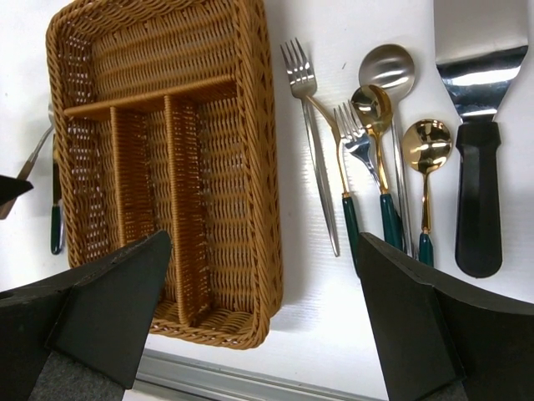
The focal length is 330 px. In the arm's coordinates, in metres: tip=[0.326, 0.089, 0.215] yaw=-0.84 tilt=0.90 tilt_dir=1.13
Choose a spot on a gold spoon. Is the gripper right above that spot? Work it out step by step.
Gold spoon: at (427, 142)
Spot straight below the gripper: (357, 205)
Gap right in the image ~ 0.063 m
Gap up in the image ~ 0.058 m
Image right, in the arm's axes = (cos(yaw), sin(yaw)) = (cos(-0.84), sin(-0.84)) = (0.667, -0.745)
Image up, in the arm's axes = (-sin(yaw), cos(yaw)) = (0.745, 0.667)
Move = gap right * image right + gap up * image up = 0.063 * (0.667, -0.745) + 0.058 * (0.745, 0.667) = (0.085, -0.008) m
Target = tip + move = (0.326, 0.089) + (0.085, -0.008) = (0.411, 0.081) m
Length of the move = sqrt(0.085**2 + (-0.008)**2) = 0.085 m
Lined up (within 0.02 m)? 0.085 >= 0.02, so no
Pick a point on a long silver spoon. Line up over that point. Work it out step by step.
Long silver spoon: at (388, 67)
Spot straight below the gripper: (357, 205)
Gap right in the image ~ 0.029 m
Gap up in the image ~ 0.124 m
Image right, in the arm's axes = (cos(yaw), sin(yaw)) = (cos(-0.84), sin(-0.84)) = (0.667, -0.745)
Image up, in the arm's axes = (-sin(yaw), cos(yaw)) = (0.745, 0.667)
Move = gap right * image right + gap up * image up = 0.029 * (0.667, -0.745) + 0.124 * (0.745, 0.667) = (0.112, 0.061) m
Target = tip + move = (0.326, 0.089) + (0.112, 0.061) = (0.438, 0.150) m
Length of the move = sqrt(0.112**2 + 0.061**2) = 0.128 m
Lined up before moving (within 0.02 m)? 0.128 >= 0.02, so no
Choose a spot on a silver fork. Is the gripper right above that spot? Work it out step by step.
Silver fork: at (356, 139)
Spot straight below the gripper: (357, 205)
Gap right in the image ~ -0.001 m
Gap up in the image ~ 0.064 m
Image right, in the arm's axes = (cos(yaw), sin(yaw)) = (cos(-0.84), sin(-0.84)) = (0.667, -0.745)
Image up, in the arm's axes = (-sin(yaw), cos(yaw)) = (0.745, 0.667)
Move = gap right * image right + gap up * image up = -0.001 * (0.667, -0.745) + 0.064 * (0.745, 0.667) = (0.047, 0.043) m
Target = tip + move = (0.326, 0.089) + (0.047, 0.043) = (0.373, 0.132) m
Length of the move = sqrt(0.047**2 + 0.043**2) = 0.064 m
Lined up (within 0.02 m)? 0.064 >= 0.02, so no
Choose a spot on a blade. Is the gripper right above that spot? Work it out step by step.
Blade: at (481, 33)
Spot straight below the gripper: (357, 205)
Gap right in the image ~ 0.100 m
Gap up in the image ~ 0.146 m
Image right, in the arm's axes = (cos(yaw), sin(yaw)) = (cos(-0.84), sin(-0.84)) = (0.667, -0.745)
Image up, in the arm's axes = (-sin(yaw), cos(yaw)) = (0.745, 0.667)
Move = gap right * image right + gap up * image up = 0.100 * (0.667, -0.745) + 0.146 * (0.745, 0.667) = (0.175, 0.023) m
Target = tip + move = (0.326, 0.089) + (0.175, 0.023) = (0.501, 0.112) m
Length of the move = sqrt(0.175**2 + 0.023**2) = 0.177 m
Lined up (within 0.02 m)? 0.177 >= 0.02, so no
